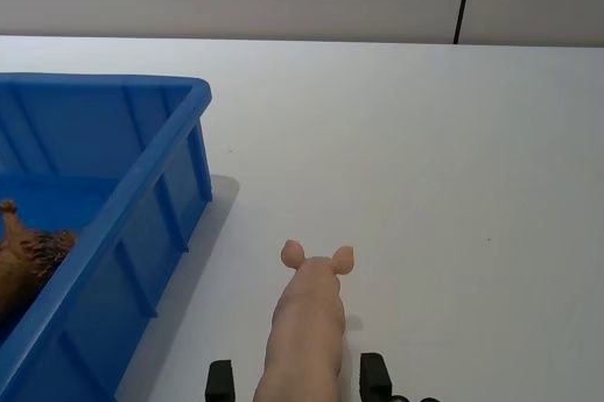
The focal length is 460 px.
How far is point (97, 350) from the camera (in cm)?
18.2
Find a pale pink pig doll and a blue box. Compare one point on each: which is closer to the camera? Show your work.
Pale pink pig doll: at (297, 395), depth ≈ 14.4 cm
Blue box: at (97, 156), depth ≈ 30.1 cm
Comparison: 14.4 < 30.1
Closer: pale pink pig doll
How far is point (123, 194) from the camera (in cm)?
18.8
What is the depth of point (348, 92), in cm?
39.1
